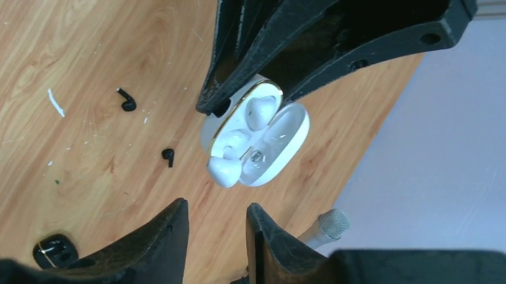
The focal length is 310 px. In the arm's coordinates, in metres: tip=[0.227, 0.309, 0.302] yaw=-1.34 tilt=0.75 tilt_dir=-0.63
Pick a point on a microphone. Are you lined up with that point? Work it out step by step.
Microphone: pixel (330, 226)
Where the gripper would land, going straight down: (86, 108)
Gap right in the image ≈ 0.296 m
Gap up in the image ≈ -0.206 m
Image right, in the arm's axes = (cos(yaw), sin(yaw)) = (cos(-1.34), sin(-1.34)) = (0.229, -0.973)
Image up, in the arm's axes = (-sin(yaw), cos(yaw)) = (0.973, 0.229)
Move = gap right × image right + gap up × image up = 0.296 × (0.229, -0.973) + (-0.206) × (0.973, 0.229) = (-0.133, -0.335) m
Goal = tip + move = (0.227, 0.309) + (-0.133, -0.335) = (0.094, -0.026) m
Length of the move = √((-0.133)² + (-0.335)²) = 0.360 m
Lined up (within 0.02 m)? 0.360 ≥ 0.02, so no
